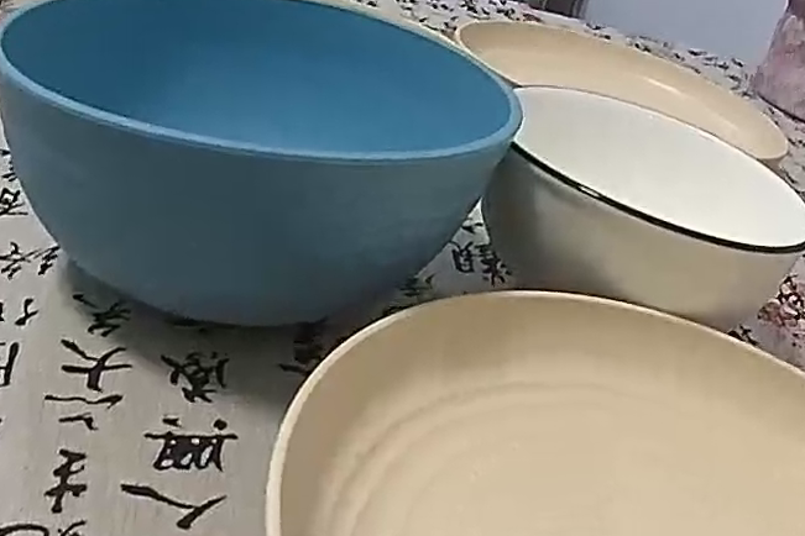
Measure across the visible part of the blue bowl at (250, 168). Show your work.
Real size ≈ 12.2 cm
Edges: (1, 118), (483, 194)
Size in pixels = √((483 - 1)² + (194 - 118)²) = 488 px
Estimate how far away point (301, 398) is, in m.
0.186
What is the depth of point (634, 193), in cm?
33.0
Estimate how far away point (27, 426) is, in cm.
21.6
